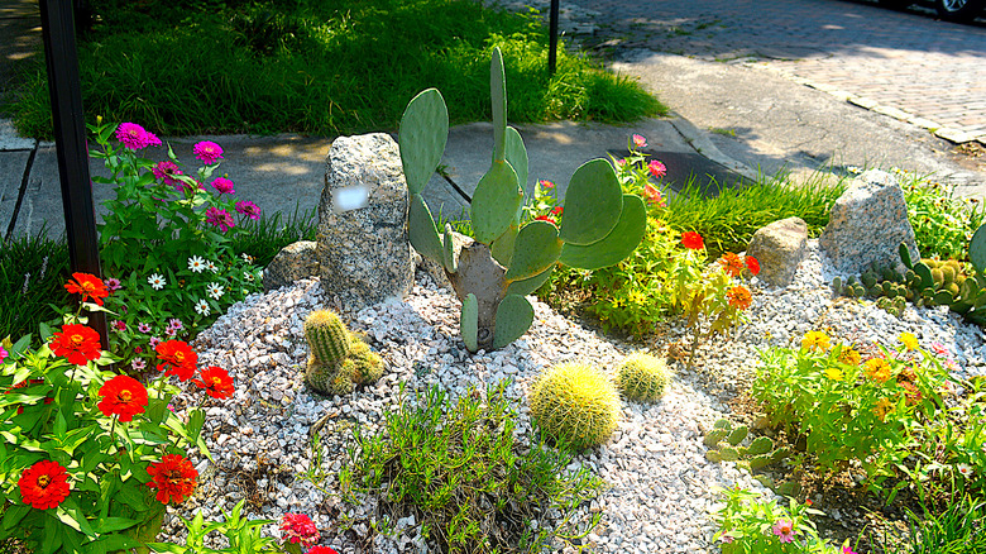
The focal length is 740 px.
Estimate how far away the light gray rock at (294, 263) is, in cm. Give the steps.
Opposite edges: (263, 275), (317, 254)
Physical span: about 25.7 cm
Span in the image = sqrt((317 - 263)^2 + (275 - 254)^2) = 58 px
Depth = focal length * physical span / span in the image = 740 * 25.7 / 58 = 327.9 cm
